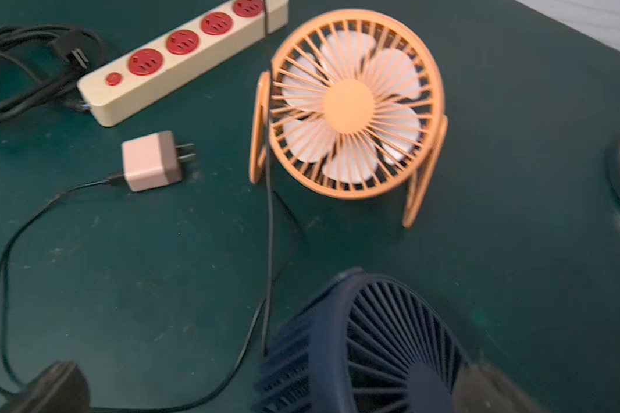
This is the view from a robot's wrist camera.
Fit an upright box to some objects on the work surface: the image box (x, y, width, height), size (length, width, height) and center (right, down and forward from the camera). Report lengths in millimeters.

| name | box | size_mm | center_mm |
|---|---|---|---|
| orange fan | [249, 9, 198, 218] | [182, 145, 121] | [41, -94, 345] |
| pink charger | [122, 130, 72, 62] | [60, 43, 26] | [-138, -39, 344] |

